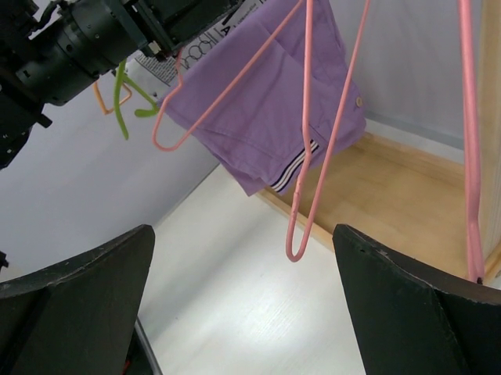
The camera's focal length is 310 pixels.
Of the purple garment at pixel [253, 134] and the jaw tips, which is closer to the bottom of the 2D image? The jaw tips.
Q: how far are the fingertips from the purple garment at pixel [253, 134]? Roughly 31.9 centimetres.
